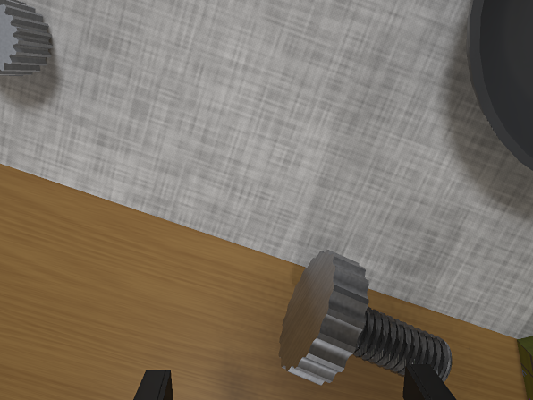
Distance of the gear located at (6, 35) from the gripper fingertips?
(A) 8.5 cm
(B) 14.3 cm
B
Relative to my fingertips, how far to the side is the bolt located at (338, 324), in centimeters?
1.9 cm to the right
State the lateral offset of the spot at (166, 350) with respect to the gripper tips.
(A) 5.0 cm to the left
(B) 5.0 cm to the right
A
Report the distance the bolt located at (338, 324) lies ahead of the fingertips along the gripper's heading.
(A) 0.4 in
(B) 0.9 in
B
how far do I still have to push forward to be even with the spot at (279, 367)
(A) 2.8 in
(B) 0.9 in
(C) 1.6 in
A
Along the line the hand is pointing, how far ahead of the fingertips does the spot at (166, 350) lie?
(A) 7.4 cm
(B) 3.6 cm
A
